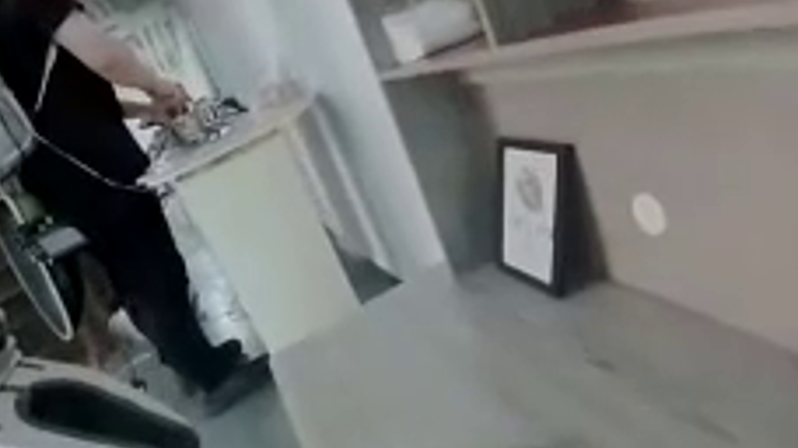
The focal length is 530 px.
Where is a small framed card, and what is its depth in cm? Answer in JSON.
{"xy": [537, 180], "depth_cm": 69.2}
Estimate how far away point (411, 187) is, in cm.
123.8
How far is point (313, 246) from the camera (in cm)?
135.0
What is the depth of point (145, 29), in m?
4.095
